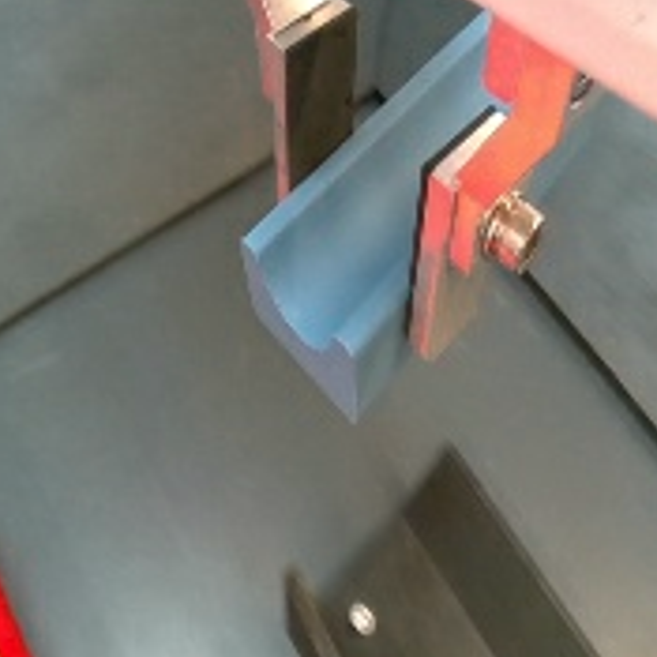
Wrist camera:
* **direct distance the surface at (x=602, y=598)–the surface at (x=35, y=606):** 29.6 cm
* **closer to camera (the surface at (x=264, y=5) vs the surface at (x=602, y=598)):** the surface at (x=264, y=5)
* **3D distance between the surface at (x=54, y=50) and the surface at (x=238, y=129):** 11.5 cm
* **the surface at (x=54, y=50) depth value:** 34.6 cm
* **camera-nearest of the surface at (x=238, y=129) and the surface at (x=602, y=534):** the surface at (x=602, y=534)
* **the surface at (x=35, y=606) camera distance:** 29.1 cm
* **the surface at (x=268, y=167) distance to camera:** 42.3 cm
